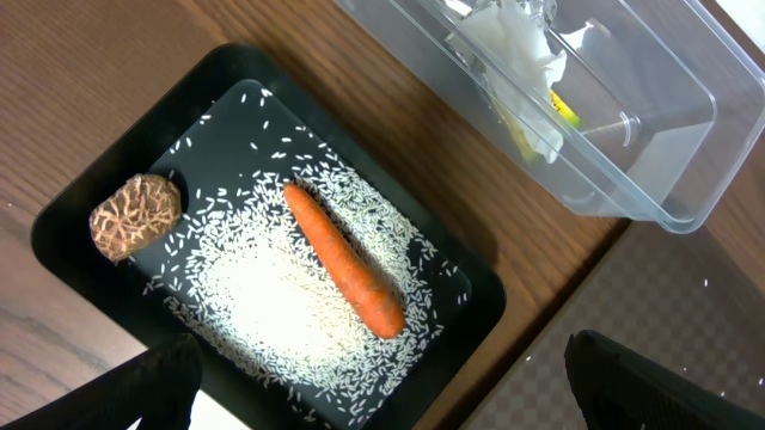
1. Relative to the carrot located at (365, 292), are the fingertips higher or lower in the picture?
Lower.
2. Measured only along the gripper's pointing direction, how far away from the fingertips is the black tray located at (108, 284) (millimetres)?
Around 146 millimetres.
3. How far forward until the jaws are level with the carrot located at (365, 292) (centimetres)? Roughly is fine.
Around 15 centimetres.
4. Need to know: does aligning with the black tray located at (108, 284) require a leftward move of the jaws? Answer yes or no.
Yes.
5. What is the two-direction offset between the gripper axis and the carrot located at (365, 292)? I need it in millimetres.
13 millimetres to the left, then 98 millimetres down.
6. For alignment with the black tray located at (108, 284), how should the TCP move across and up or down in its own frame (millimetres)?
190 millimetres to the left, then 87 millimetres down.
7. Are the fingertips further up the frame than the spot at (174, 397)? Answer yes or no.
Yes.
